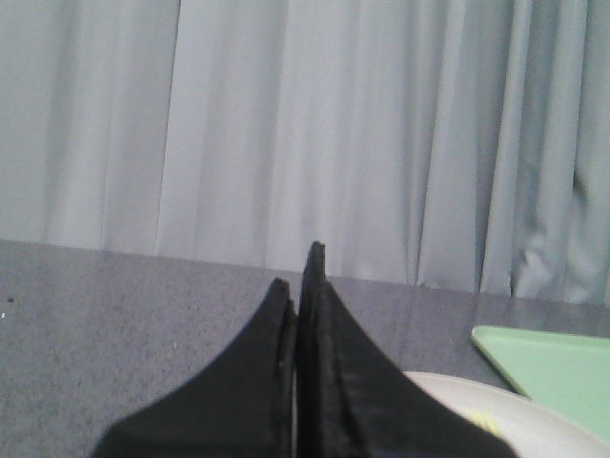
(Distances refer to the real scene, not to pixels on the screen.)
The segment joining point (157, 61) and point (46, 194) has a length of 284 mm.
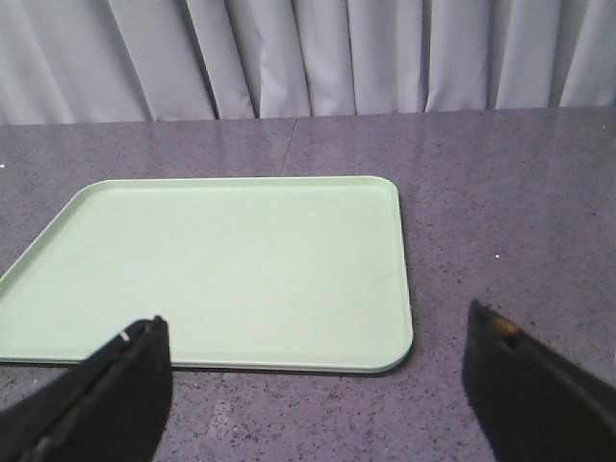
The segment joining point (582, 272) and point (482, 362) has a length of 368 mm.
